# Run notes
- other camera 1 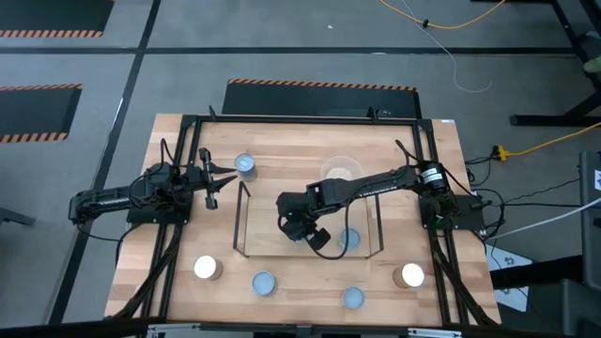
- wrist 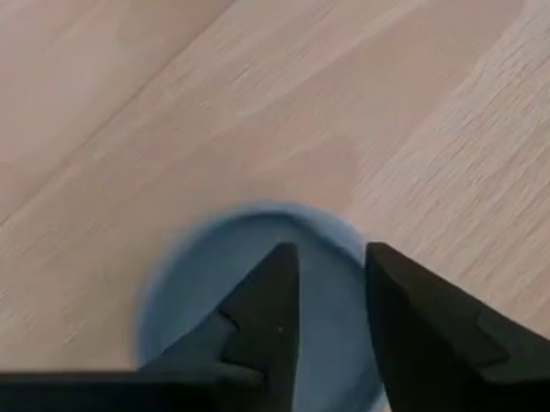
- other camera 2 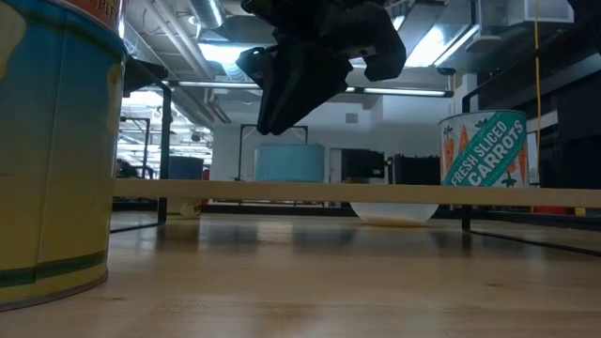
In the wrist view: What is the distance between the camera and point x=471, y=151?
It's roughly 16.7 centimetres from the lens.
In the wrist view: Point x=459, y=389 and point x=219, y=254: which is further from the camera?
Point x=219, y=254 is the more distant one.
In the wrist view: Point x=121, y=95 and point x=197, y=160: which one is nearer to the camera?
Pretty sure it's point x=197, y=160.
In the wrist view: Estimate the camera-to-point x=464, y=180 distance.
Point x=464, y=180 sits about 16.6 centimetres away.
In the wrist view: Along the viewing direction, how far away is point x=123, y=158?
About 15.2 centimetres.
